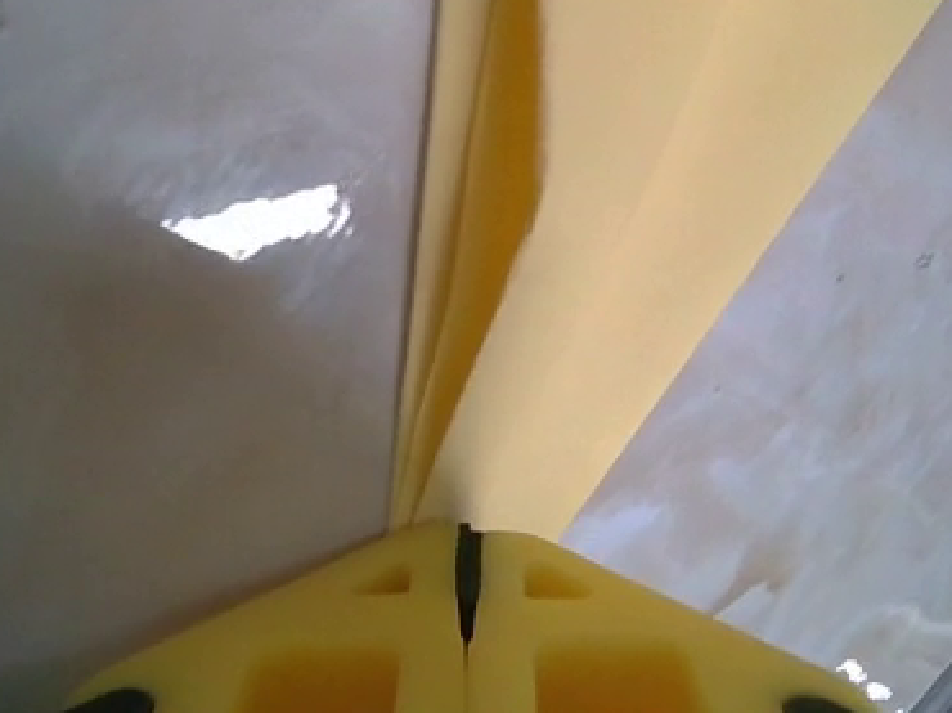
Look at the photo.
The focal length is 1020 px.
Operator: In 3D, how far are the fingertips from the paper seen at 683,104?
[A] 5.0 centimeters [B] 10.3 centimeters
Robot: A
